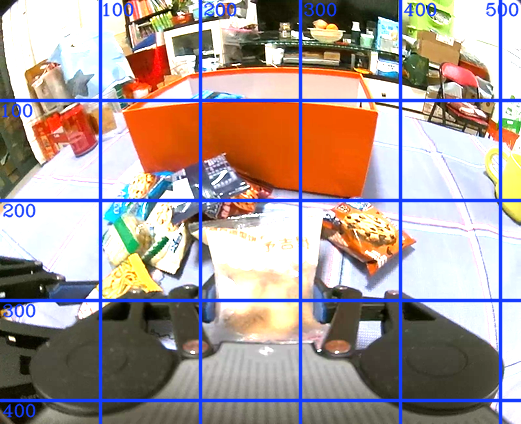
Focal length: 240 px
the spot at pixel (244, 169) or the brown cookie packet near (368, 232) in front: brown cookie packet near (368, 232)
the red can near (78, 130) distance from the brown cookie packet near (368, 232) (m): 0.55
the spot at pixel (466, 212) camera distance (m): 0.23
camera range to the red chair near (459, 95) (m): 1.03
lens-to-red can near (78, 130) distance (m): 0.37
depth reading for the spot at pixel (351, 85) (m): 0.30
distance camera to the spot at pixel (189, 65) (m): 1.46
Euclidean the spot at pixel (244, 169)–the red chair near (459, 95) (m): 1.64
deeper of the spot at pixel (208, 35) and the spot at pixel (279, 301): spot at pixel (208, 35)
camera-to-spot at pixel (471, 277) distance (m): 0.17
